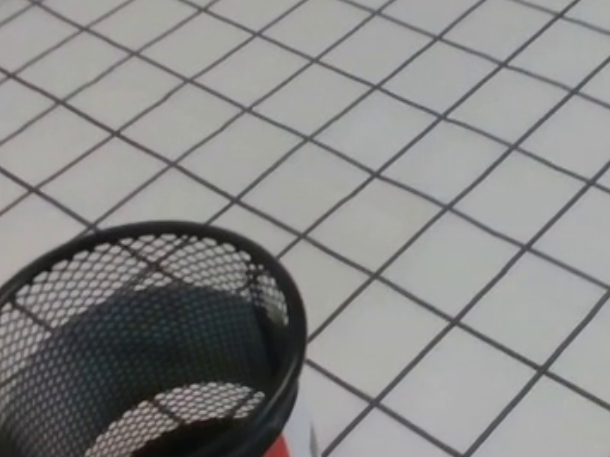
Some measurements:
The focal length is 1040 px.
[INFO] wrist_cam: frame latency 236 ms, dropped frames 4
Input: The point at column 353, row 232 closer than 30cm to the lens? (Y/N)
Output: N.
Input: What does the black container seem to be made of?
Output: It seems to be made of black metal mesh.
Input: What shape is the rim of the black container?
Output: Round
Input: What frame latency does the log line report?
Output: 236 ms
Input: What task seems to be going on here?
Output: Something seems to be being done with the black container, perhaps picking it up or moving it.
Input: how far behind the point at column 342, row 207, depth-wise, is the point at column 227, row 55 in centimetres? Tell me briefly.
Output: The point at column 227, row 55 is farther by 8.7cm.
